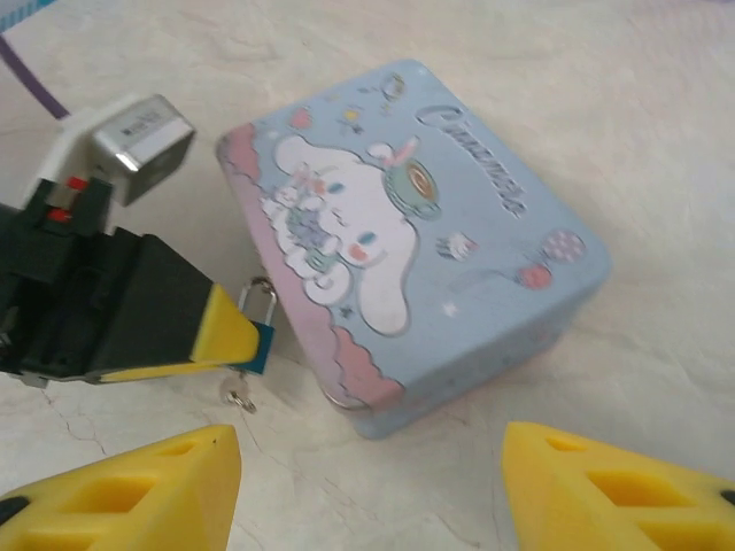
the pale blue cartoon tin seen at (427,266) lateral offset relative to the gripper: right 26 millimeters
